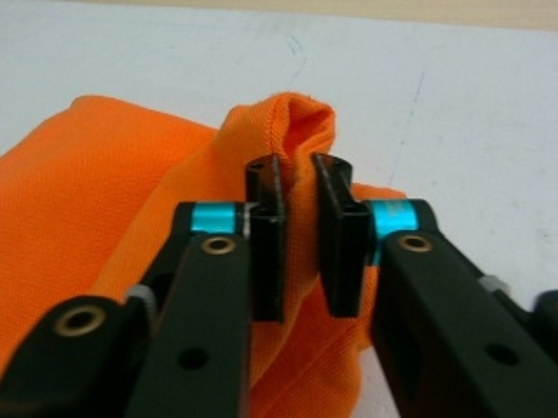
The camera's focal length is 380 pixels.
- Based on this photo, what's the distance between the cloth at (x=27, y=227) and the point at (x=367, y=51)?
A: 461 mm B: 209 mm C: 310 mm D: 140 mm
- B
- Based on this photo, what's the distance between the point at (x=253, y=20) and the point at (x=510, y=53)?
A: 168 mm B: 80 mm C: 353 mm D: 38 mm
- A
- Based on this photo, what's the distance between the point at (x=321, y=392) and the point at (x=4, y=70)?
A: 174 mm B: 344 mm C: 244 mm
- B
